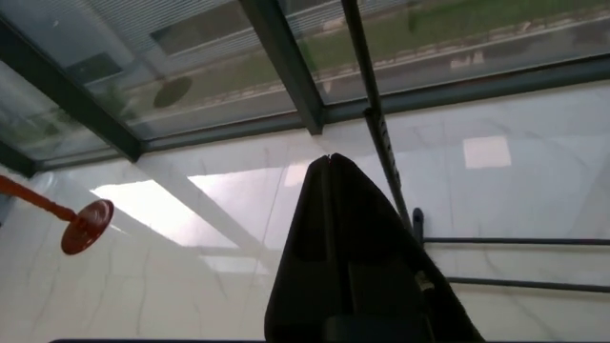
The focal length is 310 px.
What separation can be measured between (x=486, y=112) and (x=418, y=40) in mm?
447

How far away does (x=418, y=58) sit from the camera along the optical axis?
1416mm

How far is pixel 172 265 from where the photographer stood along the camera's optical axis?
160.3 centimetres

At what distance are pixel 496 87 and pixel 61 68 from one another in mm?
2411

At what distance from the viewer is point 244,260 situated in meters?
1.449

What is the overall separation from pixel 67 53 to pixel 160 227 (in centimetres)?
113.9

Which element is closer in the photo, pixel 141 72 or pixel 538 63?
pixel 538 63

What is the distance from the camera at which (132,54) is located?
5.540 feet

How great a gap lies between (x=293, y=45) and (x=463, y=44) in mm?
747

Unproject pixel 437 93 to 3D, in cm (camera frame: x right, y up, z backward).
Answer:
(65.9, 38.6, -150.3)

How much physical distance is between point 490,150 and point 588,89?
0.462 meters

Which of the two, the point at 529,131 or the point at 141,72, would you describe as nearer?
the point at 529,131

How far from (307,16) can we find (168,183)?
1348mm

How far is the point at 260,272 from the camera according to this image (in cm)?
138.0

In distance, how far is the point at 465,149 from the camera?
1331 mm

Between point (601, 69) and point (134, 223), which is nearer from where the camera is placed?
point (601, 69)

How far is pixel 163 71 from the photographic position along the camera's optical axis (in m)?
1.744

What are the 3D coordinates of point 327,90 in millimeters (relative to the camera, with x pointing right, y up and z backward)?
(138, 441, -1667)

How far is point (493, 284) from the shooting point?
39.52 inches

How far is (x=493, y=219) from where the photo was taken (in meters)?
1.129

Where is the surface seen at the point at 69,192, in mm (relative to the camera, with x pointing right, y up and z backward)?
(-1864, -160, -2471)
